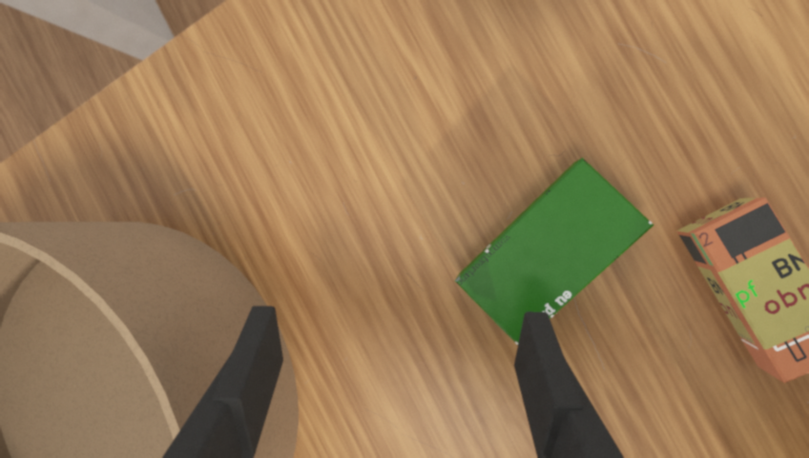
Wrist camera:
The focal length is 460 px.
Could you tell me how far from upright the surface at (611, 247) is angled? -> 90°
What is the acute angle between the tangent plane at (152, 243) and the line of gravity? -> 2°
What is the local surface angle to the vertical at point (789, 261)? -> 90°
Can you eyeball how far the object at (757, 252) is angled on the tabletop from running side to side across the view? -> 60°
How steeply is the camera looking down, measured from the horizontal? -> 78°
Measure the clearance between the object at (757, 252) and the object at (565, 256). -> 0.5 in
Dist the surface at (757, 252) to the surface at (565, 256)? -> 2.3 in
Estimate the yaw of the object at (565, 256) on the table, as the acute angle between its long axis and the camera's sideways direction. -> 45°
